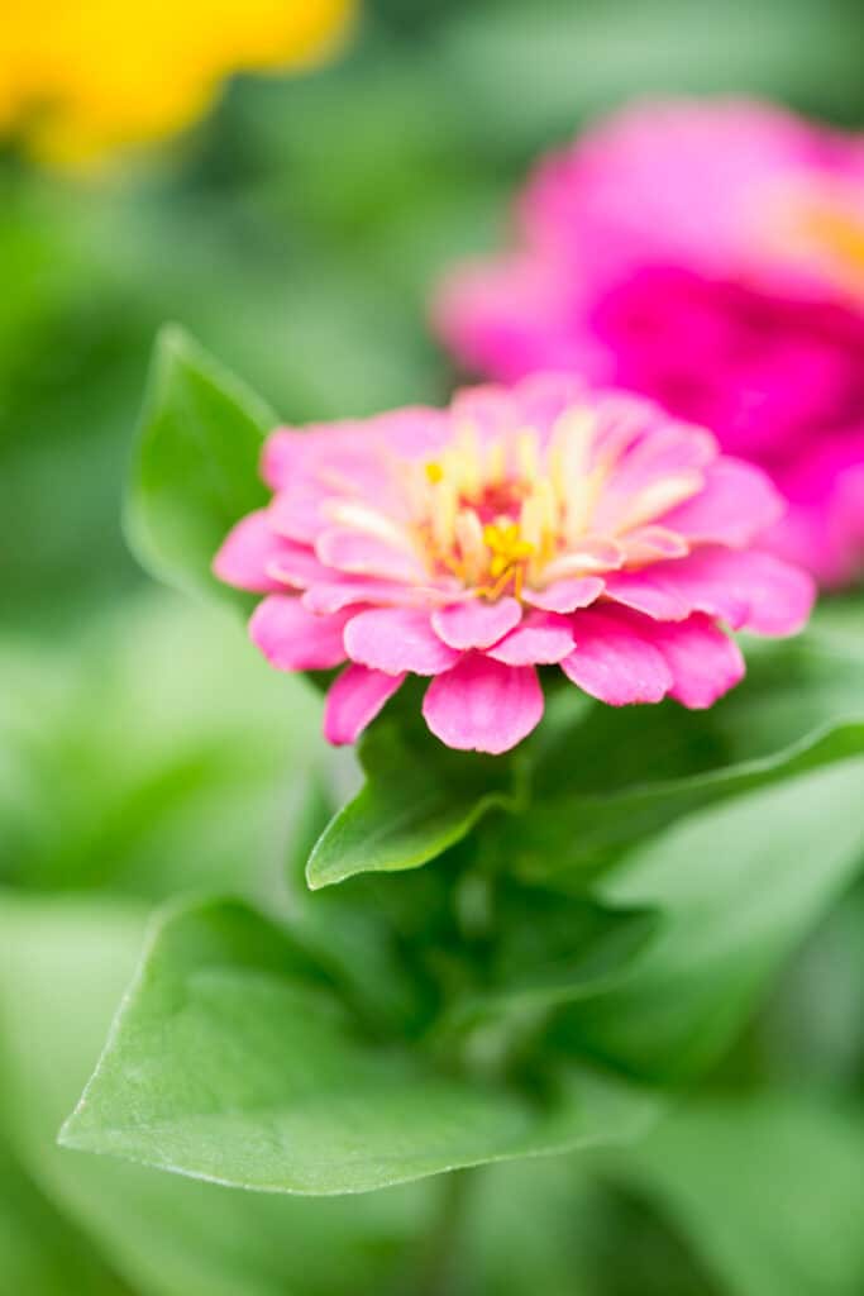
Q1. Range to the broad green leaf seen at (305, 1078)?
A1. Approximately 9.2 inches.

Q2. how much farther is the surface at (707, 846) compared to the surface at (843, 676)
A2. Approximately 1.9 inches.

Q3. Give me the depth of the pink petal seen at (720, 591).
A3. Approximately 8.7 inches.

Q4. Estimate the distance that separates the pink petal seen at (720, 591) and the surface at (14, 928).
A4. Approximately 4.3 inches.

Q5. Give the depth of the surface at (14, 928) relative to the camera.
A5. Approximately 11.3 inches.

